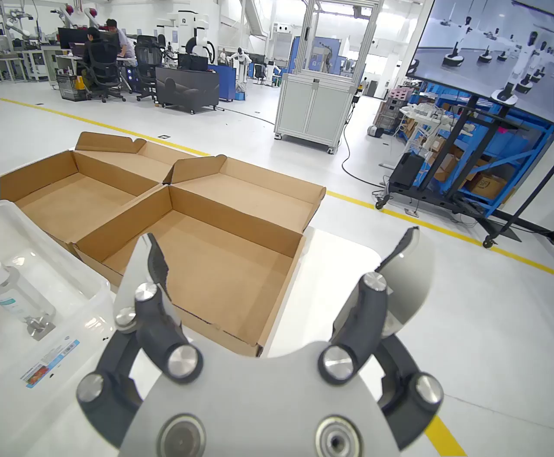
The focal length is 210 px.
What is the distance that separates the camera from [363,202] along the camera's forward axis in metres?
1.682

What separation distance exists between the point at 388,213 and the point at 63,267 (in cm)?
181.2

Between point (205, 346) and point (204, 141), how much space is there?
250.5 cm

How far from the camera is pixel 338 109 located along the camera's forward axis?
7.087ft

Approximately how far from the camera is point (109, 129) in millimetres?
2250

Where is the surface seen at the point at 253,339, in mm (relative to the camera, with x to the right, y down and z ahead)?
(-25, 177, 294)

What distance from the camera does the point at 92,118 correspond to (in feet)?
8.088

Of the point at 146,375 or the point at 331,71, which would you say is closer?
the point at 146,375

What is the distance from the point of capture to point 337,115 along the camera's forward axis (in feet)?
7.195

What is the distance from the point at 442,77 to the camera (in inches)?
50.18

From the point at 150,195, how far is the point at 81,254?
156mm

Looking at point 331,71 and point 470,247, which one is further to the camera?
point 331,71

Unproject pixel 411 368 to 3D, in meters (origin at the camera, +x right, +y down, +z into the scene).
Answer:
(0.052, 0.056, 0.071)

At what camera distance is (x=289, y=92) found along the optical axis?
7.402 ft

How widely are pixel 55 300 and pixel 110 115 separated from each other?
3.271 metres

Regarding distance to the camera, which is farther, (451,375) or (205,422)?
(451,375)

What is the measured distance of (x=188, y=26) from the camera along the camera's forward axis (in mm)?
2713

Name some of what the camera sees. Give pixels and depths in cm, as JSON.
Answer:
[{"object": "bin", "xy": [65, 277], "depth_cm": 32.4}]
